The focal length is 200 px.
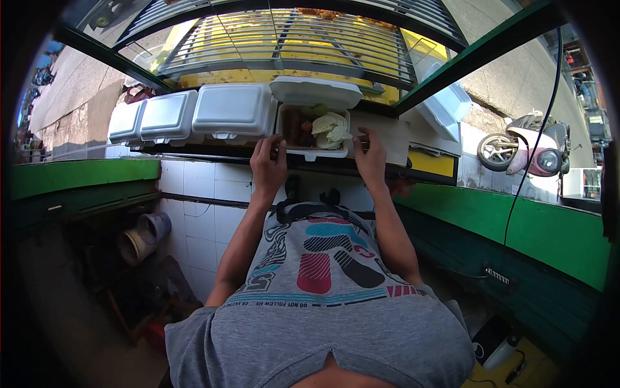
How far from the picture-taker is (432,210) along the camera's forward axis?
81.1cm

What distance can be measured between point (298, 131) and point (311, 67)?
169 millimetres

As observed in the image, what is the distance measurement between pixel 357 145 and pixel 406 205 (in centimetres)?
81.0

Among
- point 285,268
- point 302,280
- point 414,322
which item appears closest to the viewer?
point 414,322

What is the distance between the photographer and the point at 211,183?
51.47 inches

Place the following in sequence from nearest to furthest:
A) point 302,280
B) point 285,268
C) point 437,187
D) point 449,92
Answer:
point 302,280 < point 285,268 < point 449,92 < point 437,187

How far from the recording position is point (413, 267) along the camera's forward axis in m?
0.36

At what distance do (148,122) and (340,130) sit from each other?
0.49 meters

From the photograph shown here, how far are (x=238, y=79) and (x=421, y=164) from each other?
58.0cm

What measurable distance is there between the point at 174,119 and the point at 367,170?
46.0cm

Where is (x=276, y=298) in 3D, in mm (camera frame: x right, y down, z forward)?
(-40, 116, 190)

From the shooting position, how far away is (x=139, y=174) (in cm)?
94.3

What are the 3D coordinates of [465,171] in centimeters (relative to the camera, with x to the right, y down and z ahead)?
(137.8, -17.5, 141.2)

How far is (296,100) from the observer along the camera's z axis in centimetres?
45.2

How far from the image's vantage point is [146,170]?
103.1 cm

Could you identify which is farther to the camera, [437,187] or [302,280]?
[437,187]

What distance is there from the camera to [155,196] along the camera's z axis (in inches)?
49.12

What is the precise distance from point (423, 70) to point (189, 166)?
4.970 feet

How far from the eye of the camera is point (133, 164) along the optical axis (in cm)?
86.6

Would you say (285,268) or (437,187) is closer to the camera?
(285,268)

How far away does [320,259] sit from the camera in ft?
0.87

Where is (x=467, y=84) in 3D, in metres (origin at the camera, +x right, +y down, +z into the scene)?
(1.520, -1.059, 1.303)

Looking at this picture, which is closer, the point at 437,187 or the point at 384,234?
the point at 384,234
